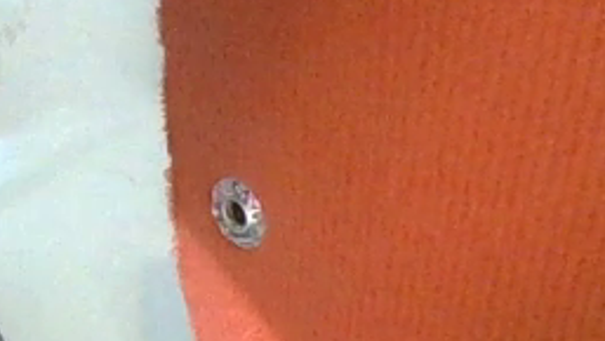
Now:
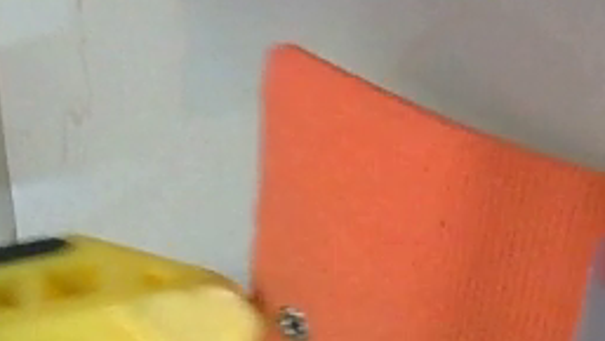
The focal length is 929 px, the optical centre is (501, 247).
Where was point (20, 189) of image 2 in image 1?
out of view
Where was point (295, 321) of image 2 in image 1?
[221, 167]
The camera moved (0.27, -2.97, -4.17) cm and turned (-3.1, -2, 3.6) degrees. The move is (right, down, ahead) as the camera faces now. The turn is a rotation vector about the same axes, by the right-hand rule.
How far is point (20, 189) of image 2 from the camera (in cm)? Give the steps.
In image 1: out of view, so can't triangulate
Depth by eye ≈ 52.9 cm
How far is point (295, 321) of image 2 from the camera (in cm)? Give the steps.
In image 1: (221, 167)
Lens distortion: small
With the camera's turn undone = (221, 167) rotated by (3.1, 2, -3.6) degrees = (249, 134)
Shift in y = 134 − 321 = -187 px
Pixels from centre = 134 − 247 = -113 px
Depth = (focal length × move down − pixels from centre × move ahead) / shift = (929 × (-2.97) − (-113) × (-4.17)) / (-187) = (-2759.13 − 471.21) / (-187) = -3230.34 / (-187) = 17.3 cm
